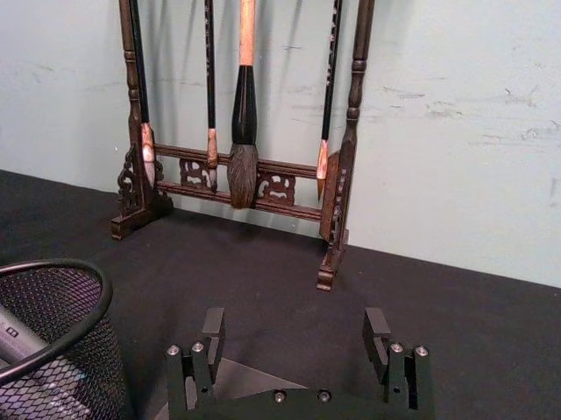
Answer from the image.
depth reading for the pen holder at x=55, y=372 ... 136 millimeters
depth reading for the surface at x=483, y=305 ... 315 millimeters
depth reading for the surface at x=149, y=242 ... 402 millimeters
depth reading for the surface at x=31, y=395 ... 129 millimeters
depth reading for the surface at x=431, y=277 ... 355 millimeters
depth reading for the surface at x=500, y=403 ... 223 millimeters
depth to the surface at x=285, y=297 ... 319 millimeters
Euclidean the pen holder at x=55, y=372–the surface at x=473, y=139 ... 364 millimeters
